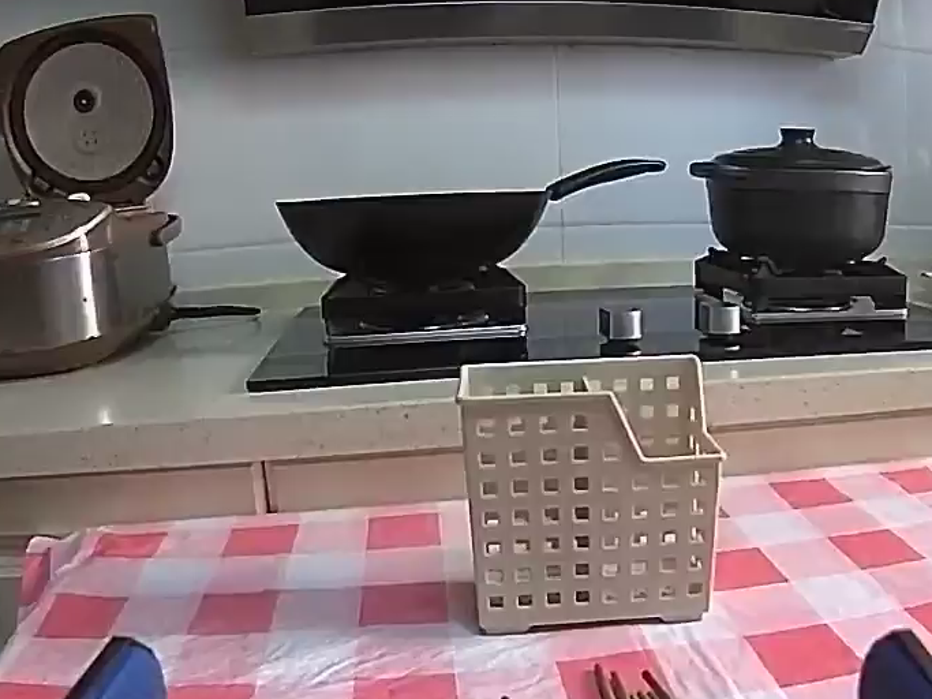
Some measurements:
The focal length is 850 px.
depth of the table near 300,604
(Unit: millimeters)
~536 millimeters
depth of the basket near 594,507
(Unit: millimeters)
~471 millimeters
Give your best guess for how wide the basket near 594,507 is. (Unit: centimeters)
~14.4 centimeters
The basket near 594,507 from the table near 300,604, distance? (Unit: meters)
~0.210 meters
